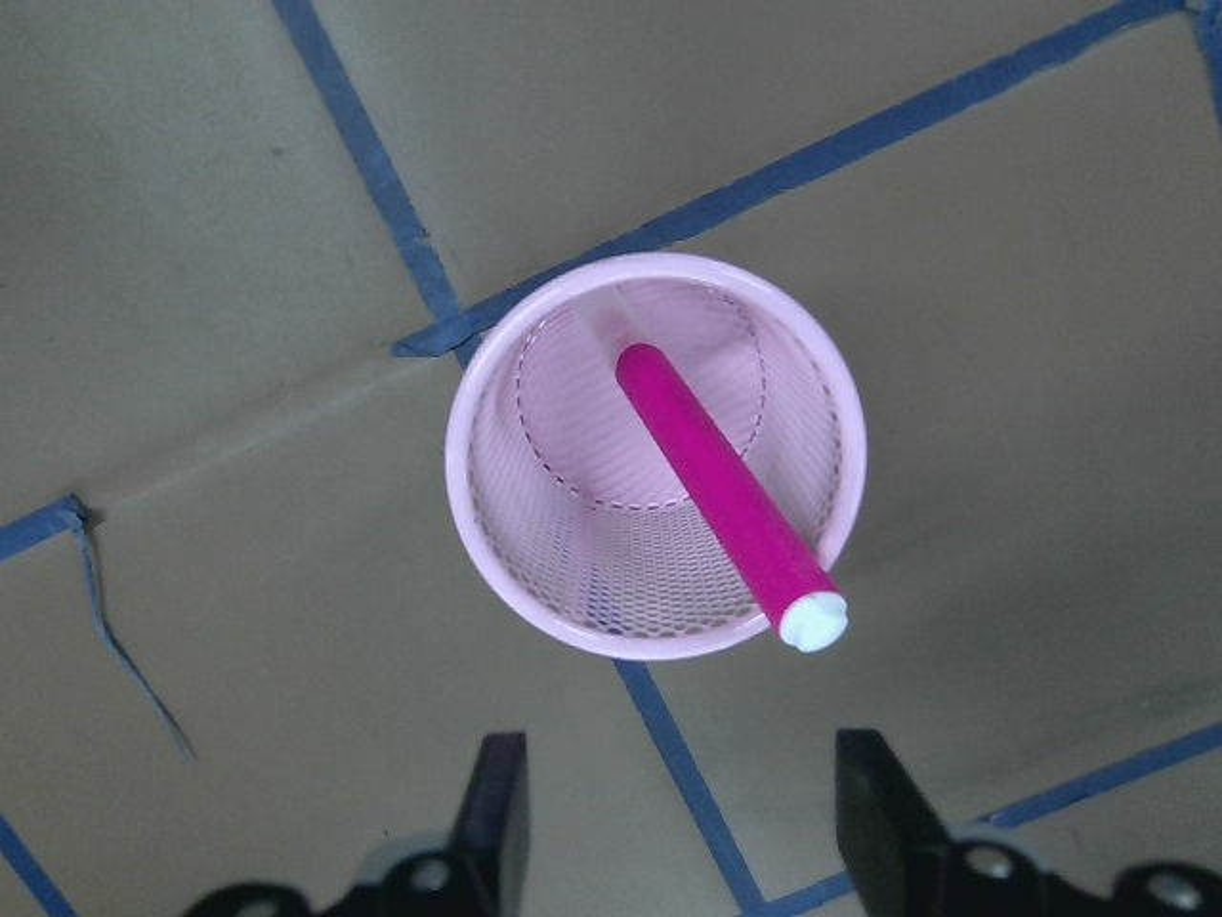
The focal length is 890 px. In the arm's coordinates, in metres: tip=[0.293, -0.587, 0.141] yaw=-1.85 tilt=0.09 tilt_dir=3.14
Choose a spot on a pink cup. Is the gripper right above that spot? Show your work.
Pink cup: at (583, 530)
Where the gripper would land: (662, 674)
Gap right in the picture: about -0.018 m
Gap up in the picture: about 0.017 m
Picture right, in the arm's axes = (cos(yaw), sin(yaw)) = (cos(-1.85), sin(-1.85)) = (-0.276, -0.961)
Picture up, in the arm's axes = (-sin(yaw), cos(yaw)) = (0.961, -0.276)
Move = gap right * picture right + gap up * picture up = -0.018 * (-0.276, -0.961) + 0.017 * (0.961, -0.276) = (0.021, 0.013) m
Goal = tip + move = (0.293, -0.587) + (0.021, 0.013) = (0.314, -0.574) m
Length of the move = sqrt(0.021^2 + 0.013^2) = 0.025 m
Lined up (within 0.02 m)? 0.025 >= 0.02, so no
